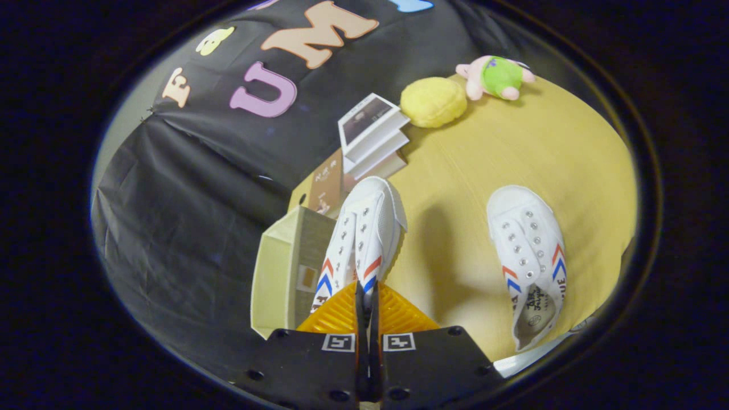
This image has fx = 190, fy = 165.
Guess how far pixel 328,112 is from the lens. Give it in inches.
about 27.8 inches
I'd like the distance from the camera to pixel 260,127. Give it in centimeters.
about 73.4 centimeters
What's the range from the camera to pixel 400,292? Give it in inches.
about 11.5 inches
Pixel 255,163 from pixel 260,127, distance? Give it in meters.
about 0.270 meters
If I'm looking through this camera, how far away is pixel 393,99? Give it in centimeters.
about 64.8 centimeters
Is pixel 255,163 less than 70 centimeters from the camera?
no
